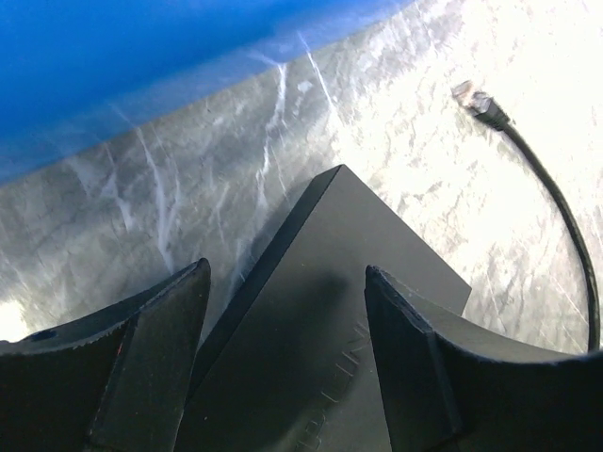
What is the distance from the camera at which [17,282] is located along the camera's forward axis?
0.409 feet

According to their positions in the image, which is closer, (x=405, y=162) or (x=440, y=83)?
(x=405, y=162)

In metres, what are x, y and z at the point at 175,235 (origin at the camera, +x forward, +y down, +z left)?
(0.151, 0.003, 0.051)

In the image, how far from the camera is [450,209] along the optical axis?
23.0 centimetres

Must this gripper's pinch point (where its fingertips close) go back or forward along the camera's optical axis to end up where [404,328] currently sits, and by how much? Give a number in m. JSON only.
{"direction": "back", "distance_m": 0.057}

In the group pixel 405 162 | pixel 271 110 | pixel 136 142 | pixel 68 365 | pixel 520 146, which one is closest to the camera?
pixel 68 365

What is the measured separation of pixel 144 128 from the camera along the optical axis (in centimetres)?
15.0

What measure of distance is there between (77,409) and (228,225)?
10.3 centimetres

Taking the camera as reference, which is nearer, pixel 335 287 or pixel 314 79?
pixel 335 287

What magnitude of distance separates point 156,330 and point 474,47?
28.0 centimetres

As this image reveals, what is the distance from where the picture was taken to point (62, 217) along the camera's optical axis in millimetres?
133

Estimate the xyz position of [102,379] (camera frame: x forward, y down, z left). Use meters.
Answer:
(0.072, 0.030, 0.039)

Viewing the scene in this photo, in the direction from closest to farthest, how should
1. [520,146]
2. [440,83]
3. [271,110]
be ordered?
[271,110] < [440,83] < [520,146]

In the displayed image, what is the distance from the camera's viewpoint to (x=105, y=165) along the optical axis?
0.142 meters

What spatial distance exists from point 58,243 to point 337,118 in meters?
0.141

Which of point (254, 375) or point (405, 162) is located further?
point (405, 162)

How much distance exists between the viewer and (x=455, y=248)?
22.8 cm

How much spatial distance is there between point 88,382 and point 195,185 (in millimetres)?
102

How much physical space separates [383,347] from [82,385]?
0.270 feet

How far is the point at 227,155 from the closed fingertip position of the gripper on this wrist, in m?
0.059

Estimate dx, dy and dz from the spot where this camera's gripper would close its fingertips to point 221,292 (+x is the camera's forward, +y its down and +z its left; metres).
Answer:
(0.008, 0.010, 0.027)

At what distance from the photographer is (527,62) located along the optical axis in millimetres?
293

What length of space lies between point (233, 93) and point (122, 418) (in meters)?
0.138

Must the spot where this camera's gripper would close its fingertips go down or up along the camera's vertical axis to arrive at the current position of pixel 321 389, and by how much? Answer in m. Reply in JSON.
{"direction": "down", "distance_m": 0.045}

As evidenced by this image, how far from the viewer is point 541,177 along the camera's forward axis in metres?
0.282

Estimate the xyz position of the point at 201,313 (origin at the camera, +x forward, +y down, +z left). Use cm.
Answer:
(14.1, 3.2, 3.8)

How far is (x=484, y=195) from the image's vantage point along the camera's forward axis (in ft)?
0.811
